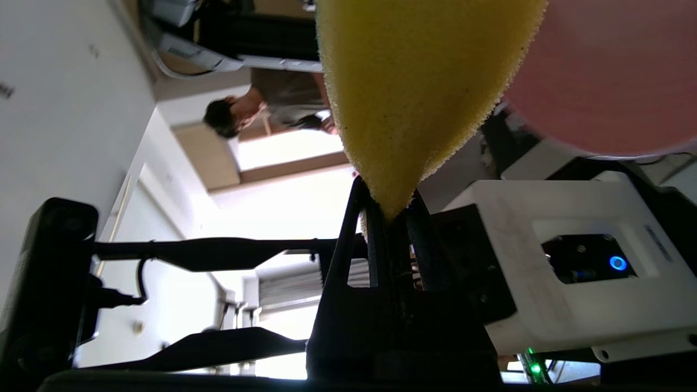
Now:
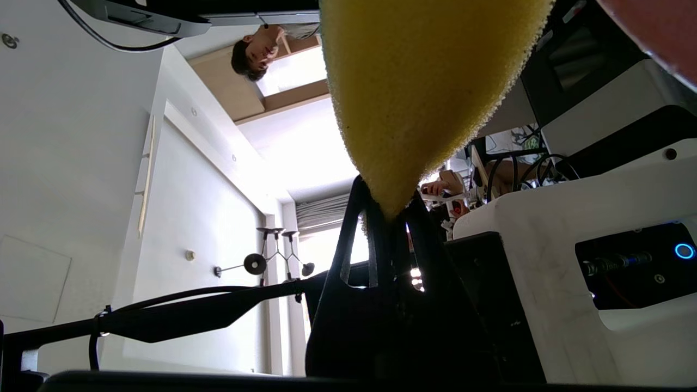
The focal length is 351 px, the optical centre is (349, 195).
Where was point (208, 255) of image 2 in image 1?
[158, 329]
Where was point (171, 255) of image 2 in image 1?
[118, 325]
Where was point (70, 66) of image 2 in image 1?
[58, 120]
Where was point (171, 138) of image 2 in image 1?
[141, 202]
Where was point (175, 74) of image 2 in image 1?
[157, 141]
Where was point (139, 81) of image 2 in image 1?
[121, 143]
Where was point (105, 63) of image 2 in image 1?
[92, 122]
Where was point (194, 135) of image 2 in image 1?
[166, 200]
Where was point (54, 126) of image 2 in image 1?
[26, 173]
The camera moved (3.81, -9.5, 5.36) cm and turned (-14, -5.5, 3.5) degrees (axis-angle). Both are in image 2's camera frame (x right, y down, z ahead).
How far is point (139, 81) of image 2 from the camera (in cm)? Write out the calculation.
Same point in image 1: (121, 143)
Lens distortion: small
Corrected for the turn = (121, 143) rotated by (14, 5.5, -3.5) degrees = (149, 70)
Parallax in y = 70 - 81 = -11 px
Pixels from centre = 70 - 195 = -125 px
Depth = (focal length × move down - pixels from centre × move ahead) / parallax = (351 × (-9.5) - (-125) × 5.36) / (-11) = (-3334.5 - (-670)) / (-11) = -2664.5 / (-11) = 242.2 cm
